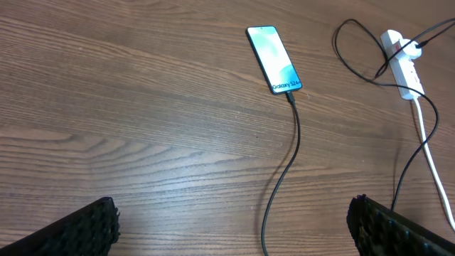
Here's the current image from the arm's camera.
Q1. Sideways distance, fingertips to the phone, in mm? Just the number. Count right as positive.
A1. 101

Q2. distance camera the phone
(in mm) Just the number.
A2. 472

